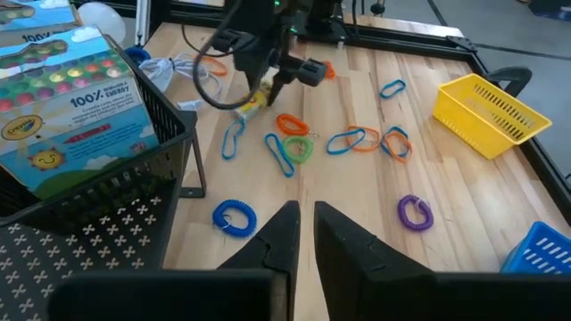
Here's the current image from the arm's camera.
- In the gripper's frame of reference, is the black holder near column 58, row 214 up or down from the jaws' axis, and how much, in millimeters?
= down: 32
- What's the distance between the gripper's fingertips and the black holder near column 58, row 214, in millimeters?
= 154
